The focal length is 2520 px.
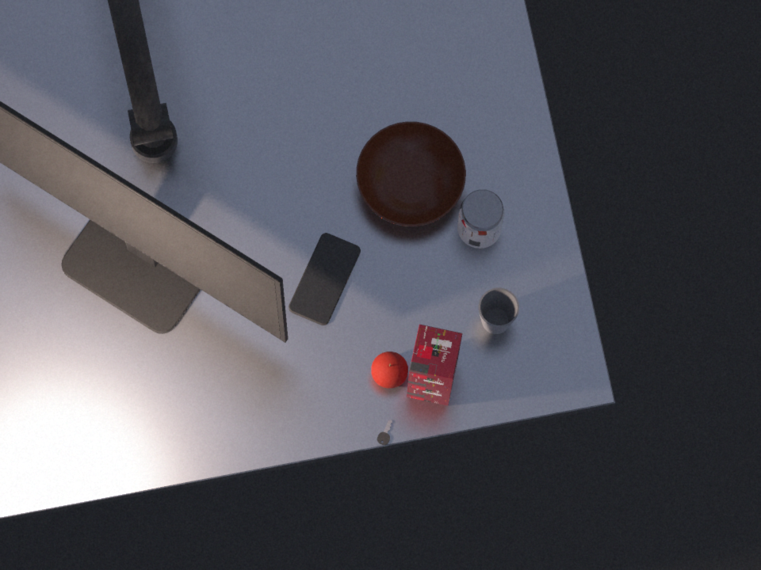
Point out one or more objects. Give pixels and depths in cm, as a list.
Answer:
- cup (498, 309): 414.1 cm
- bowl (411, 173): 420.2 cm

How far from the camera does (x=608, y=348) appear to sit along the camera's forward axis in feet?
15.995

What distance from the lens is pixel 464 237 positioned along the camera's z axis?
4149 mm

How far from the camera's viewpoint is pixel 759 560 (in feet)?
15.647

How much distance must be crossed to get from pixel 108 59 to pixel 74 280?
0.392 meters

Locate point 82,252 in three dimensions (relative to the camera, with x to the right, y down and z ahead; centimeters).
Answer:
(-49.1, -5.4, 415.2)

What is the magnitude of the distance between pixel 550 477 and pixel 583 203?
0.553 m

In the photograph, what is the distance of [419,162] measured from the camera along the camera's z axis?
13.803 ft

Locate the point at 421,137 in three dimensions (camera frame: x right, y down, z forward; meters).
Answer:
(0.068, -0.246, 4.199)

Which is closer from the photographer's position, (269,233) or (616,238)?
(269,233)

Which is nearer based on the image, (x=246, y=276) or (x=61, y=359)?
(x=246, y=276)

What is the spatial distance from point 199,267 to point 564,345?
0.639 metres

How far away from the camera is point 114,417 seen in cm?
408.9

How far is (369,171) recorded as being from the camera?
4.186 metres

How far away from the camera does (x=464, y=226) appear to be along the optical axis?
13.441ft

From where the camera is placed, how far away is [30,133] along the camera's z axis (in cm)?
376.6

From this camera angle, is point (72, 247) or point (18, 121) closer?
point (18, 121)

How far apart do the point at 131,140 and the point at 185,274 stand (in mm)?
305
